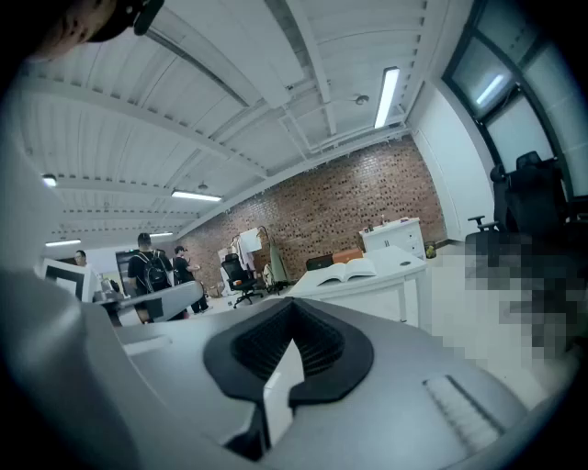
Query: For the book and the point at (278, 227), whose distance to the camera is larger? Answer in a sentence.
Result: Checking the book against the point at (278, 227), the farther from the camera turns out to be the point at (278, 227).
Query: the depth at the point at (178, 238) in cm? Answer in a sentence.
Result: The camera sees the point at (178, 238) at a depth of 495cm.
